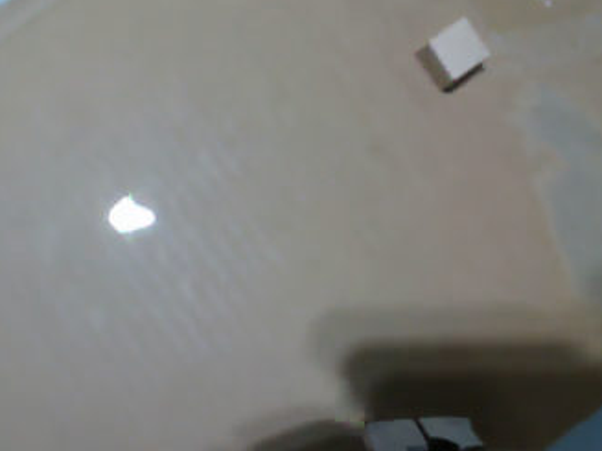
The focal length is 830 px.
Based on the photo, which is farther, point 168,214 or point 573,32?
point 573,32

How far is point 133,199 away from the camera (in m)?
0.353

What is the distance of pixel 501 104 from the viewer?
1.216 ft

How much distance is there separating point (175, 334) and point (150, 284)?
0.024 m

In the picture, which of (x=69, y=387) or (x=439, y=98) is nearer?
(x=69, y=387)

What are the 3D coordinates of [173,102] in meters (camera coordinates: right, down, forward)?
(-0.055, -0.053, 0.359)

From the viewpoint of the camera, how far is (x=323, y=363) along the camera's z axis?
13.90 inches

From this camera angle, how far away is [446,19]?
0.373 metres

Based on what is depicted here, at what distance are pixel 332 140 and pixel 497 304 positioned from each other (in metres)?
0.101

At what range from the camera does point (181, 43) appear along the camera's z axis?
361 mm

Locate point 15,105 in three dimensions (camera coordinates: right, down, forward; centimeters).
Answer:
(-12.1, -5.1, 35.2)

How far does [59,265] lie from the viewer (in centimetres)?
34.8

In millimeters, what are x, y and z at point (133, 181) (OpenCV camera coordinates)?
(-71, -19, 354)

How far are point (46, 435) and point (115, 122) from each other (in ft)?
0.442

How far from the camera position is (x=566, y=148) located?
0.371 meters

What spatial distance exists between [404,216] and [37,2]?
0.598 feet

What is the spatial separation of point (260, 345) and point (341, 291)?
0.136 feet

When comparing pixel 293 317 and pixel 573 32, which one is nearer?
pixel 293 317

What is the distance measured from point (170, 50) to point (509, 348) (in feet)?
0.637

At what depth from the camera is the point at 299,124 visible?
0.362 meters

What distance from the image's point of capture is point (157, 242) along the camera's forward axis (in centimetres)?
35.2
